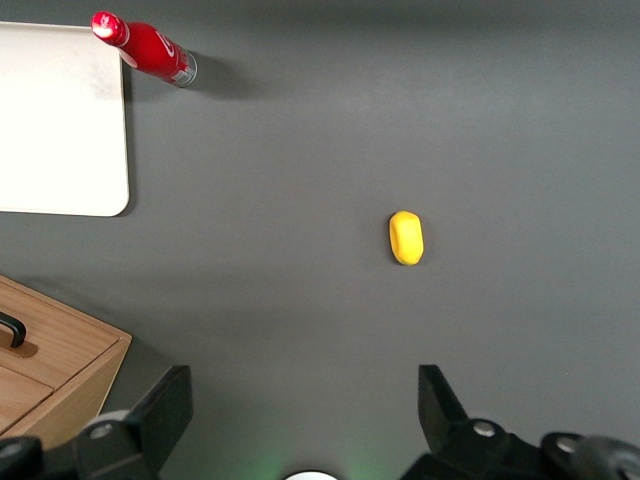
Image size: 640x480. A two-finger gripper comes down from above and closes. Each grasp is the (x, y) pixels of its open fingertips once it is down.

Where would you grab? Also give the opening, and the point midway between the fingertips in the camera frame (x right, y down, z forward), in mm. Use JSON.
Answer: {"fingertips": [[383, 239], [425, 234]], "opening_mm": 64, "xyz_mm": [121, -5, 586]}

